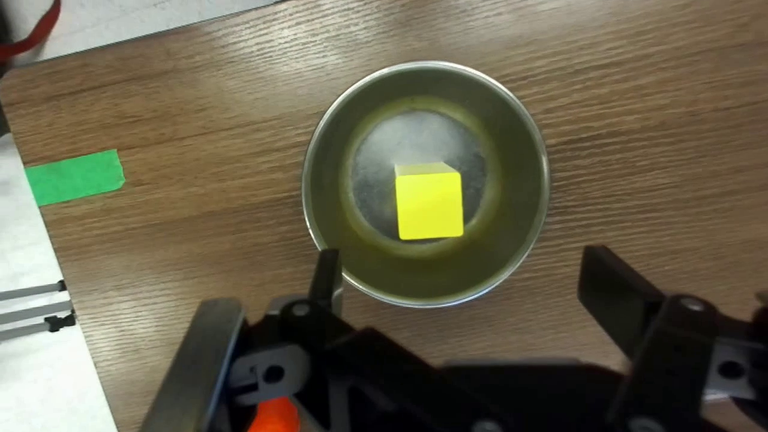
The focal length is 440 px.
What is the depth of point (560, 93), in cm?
24.8
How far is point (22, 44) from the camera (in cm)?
94.5
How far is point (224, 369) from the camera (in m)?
0.091
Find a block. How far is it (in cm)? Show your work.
Pixel: (429, 207)
Endpoints: (395, 203), (462, 199)
Span in the image = sqrt((462 - 395)^2 + (203 - 199)^2) = 67 px
Physical span: about 2.8 cm
Distance = focal length * physical span / span in the image = 440 * 2.8 / 67 = 18.4 cm
